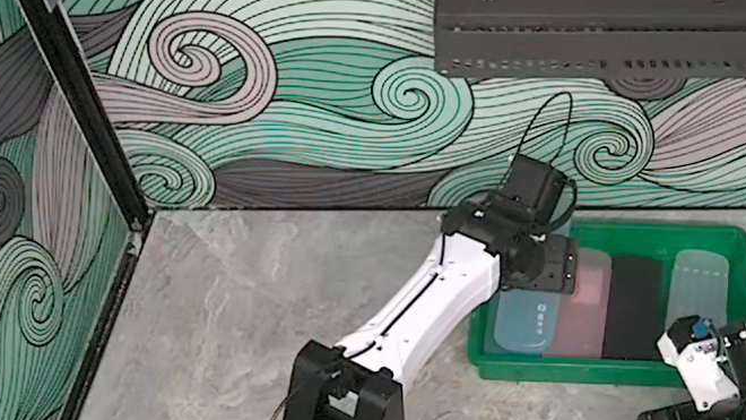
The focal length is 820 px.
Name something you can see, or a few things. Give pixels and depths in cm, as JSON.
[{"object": "black pencil case", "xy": [633, 306], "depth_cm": 110.6}]
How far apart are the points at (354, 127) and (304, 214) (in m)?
0.16
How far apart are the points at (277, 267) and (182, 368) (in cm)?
19.6
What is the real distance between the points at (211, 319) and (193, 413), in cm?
14.6
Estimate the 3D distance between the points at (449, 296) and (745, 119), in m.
0.63
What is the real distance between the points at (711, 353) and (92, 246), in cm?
86.3
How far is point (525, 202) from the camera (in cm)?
84.3
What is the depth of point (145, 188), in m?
1.25
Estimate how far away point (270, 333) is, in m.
1.10
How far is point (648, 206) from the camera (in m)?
1.27
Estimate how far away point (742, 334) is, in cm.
70.4
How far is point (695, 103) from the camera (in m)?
1.14
